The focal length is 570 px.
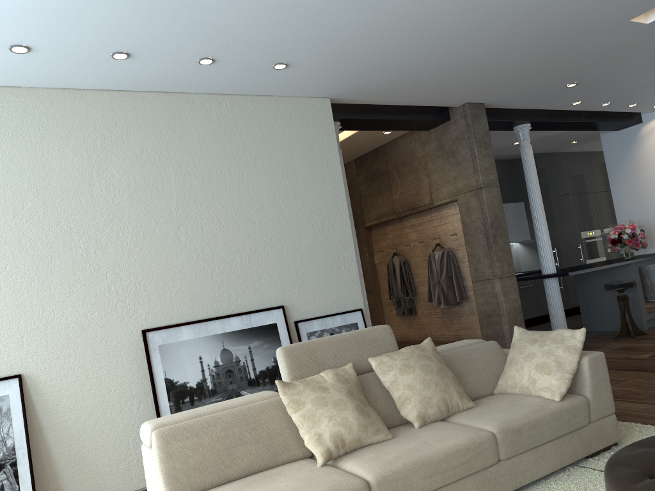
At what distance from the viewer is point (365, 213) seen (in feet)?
26.9

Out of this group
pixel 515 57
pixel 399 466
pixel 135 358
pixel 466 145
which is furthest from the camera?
pixel 466 145

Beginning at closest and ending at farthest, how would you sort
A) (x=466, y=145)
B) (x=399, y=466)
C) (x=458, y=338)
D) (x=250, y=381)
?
1. (x=399, y=466)
2. (x=250, y=381)
3. (x=466, y=145)
4. (x=458, y=338)

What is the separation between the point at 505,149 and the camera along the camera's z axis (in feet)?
30.9

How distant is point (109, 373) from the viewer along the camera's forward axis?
409cm

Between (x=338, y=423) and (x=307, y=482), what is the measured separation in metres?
0.39

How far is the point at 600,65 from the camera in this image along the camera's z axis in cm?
574

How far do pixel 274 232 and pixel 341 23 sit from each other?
5.99ft

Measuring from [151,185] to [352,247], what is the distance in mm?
1879

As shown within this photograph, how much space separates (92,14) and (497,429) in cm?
321

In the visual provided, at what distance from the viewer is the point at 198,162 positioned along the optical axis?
183 inches

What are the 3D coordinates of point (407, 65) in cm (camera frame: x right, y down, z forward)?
(69, -155, 487)

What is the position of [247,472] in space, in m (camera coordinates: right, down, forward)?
(-0.39, 1.11, 2.77)

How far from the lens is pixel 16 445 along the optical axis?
12.0ft

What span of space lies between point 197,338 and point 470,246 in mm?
3428

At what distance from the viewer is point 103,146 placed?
14.1ft

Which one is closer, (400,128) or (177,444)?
(177,444)

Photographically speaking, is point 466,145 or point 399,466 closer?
point 399,466

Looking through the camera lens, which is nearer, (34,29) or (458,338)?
(34,29)

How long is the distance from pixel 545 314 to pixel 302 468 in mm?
8037

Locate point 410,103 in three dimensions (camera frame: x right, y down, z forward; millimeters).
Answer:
(880, -1500, 5979)

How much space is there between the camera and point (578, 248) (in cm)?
1044

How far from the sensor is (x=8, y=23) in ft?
10.6
